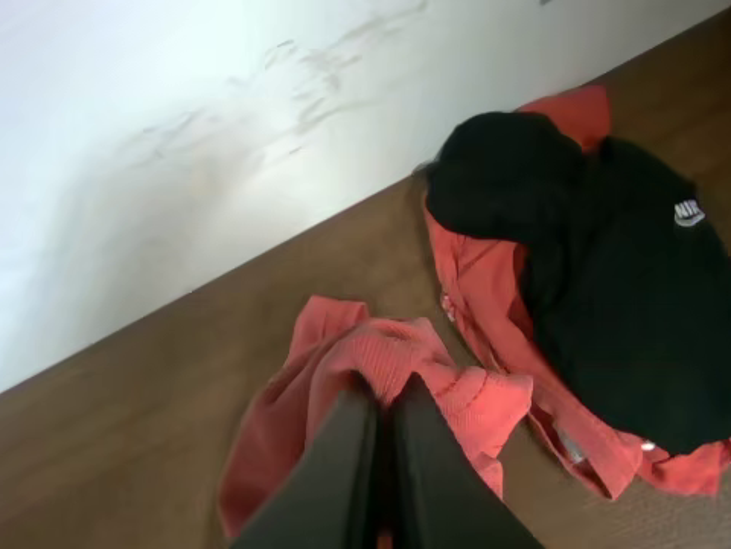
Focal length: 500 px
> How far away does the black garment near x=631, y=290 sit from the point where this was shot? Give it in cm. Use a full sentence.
Looking through the camera, the black garment near x=631, y=290 is about 36.0 centimeters away.
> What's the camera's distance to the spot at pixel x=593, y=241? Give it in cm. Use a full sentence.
The depth of the spot at pixel x=593, y=241 is 37.5 centimeters.
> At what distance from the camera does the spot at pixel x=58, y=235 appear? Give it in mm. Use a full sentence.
The camera is separated from the spot at pixel x=58, y=235 by 436 millimeters.
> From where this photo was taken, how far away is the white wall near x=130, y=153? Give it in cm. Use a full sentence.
The distance from the camera to the white wall near x=130, y=153 is 39.3 centimeters.
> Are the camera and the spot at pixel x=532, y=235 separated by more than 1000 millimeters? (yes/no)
No
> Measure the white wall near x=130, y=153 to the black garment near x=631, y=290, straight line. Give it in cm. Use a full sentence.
The direct distance between the white wall near x=130, y=153 and the black garment near x=631, y=290 works out to 39.9 centimeters.
